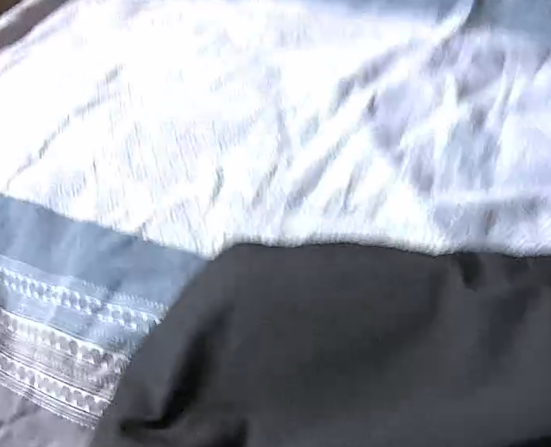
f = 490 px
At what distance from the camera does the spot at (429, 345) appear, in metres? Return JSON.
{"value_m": 0.130}
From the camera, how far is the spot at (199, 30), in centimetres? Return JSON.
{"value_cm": 44.6}
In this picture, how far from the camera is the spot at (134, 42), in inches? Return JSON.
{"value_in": 17.6}
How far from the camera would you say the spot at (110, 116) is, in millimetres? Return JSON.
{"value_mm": 369}
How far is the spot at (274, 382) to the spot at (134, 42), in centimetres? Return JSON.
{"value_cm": 40.9}
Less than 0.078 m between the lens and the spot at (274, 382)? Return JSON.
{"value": false}
